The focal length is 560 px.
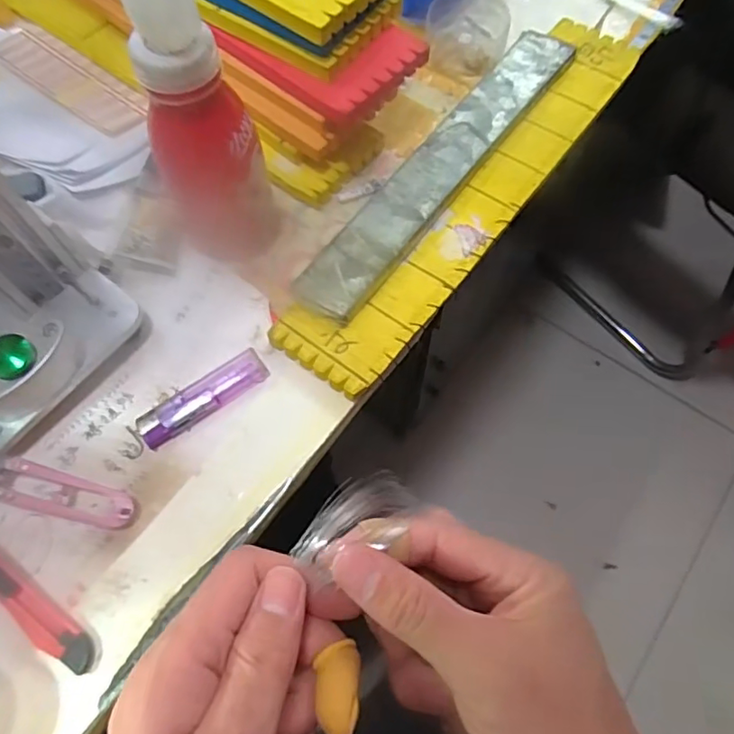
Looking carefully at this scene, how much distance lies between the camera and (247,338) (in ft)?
1.12

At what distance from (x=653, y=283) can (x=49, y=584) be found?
1310 millimetres

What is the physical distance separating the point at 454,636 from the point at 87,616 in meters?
0.18

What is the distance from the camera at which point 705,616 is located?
35.58 inches

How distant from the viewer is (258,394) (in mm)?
325

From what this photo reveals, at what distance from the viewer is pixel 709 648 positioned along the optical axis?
0.89 metres

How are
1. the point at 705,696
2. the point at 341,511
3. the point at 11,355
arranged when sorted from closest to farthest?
the point at 341,511 → the point at 11,355 → the point at 705,696

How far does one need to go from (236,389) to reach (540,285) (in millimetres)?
1046

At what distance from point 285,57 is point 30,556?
0.32 meters

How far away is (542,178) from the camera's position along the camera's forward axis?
383mm

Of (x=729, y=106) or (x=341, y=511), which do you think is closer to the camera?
(x=341, y=511)

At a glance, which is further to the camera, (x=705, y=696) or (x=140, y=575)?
(x=705, y=696)

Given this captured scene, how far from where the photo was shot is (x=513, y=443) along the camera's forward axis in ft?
3.50

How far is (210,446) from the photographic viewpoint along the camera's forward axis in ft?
1.03

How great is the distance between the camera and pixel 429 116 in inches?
16.76

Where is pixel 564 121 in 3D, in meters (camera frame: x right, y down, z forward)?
(0.142, -0.176, 0.404)

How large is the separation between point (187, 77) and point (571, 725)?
0.31 meters

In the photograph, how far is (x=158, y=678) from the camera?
0.19 meters

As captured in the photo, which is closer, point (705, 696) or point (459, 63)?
point (459, 63)

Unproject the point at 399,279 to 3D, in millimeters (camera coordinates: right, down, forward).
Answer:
(20, -54, 348)

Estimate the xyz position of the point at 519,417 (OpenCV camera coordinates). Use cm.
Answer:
(29.2, 9.7, 107.7)

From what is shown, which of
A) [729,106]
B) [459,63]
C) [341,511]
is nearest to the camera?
[341,511]

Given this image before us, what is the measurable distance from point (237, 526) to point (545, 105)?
1.177 feet
